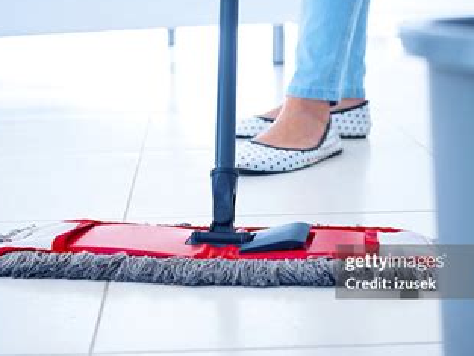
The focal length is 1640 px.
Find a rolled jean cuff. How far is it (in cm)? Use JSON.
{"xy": [315, 94], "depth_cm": 270.9}
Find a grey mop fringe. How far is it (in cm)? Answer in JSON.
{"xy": [161, 267], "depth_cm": 196.0}
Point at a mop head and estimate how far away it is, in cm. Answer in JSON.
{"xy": [171, 256], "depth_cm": 198.6}
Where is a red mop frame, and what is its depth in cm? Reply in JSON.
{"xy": [180, 235], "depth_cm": 206.0}
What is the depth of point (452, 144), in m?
1.444
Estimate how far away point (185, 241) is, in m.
2.034
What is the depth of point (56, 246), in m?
2.015
